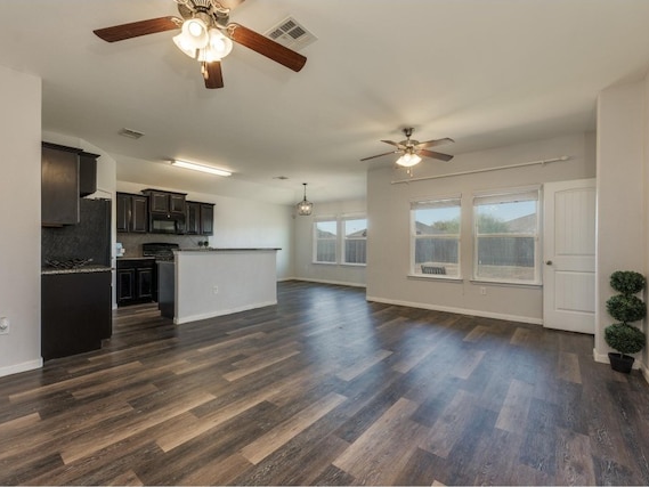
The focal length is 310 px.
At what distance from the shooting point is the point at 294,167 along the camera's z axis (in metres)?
6.09

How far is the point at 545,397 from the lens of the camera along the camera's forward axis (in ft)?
8.36

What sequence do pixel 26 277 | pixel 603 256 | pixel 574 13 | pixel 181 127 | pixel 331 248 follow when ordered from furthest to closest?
pixel 331 248 → pixel 181 127 → pixel 603 256 → pixel 26 277 → pixel 574 13

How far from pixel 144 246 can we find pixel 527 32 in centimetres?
712

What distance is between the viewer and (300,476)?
160cm

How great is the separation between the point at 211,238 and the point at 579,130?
25.0ft

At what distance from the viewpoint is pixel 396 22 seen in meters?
2.19

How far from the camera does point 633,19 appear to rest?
2.28 metres

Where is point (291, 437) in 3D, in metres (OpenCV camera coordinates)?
(-0.21, 1.22, 1.92)

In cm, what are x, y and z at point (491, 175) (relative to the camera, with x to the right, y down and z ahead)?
(270, -112, 518)

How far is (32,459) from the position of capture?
1621mm

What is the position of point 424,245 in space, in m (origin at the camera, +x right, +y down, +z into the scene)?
(1.88, 0.05, 5.95)

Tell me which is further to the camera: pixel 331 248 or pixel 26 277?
pixel 331 248

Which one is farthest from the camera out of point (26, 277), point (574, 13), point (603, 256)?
point (603, 256)

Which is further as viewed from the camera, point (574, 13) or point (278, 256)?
point (278, 256)

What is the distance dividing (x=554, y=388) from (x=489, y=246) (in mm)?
2958

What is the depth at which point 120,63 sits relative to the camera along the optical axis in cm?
259

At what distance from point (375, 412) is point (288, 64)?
2.53 metres

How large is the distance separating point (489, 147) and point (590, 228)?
1.79 metres

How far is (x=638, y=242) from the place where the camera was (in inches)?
124

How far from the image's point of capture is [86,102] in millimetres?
3247

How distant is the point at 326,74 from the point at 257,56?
64 cm

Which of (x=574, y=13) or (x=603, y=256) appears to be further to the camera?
(x=603, y=256)
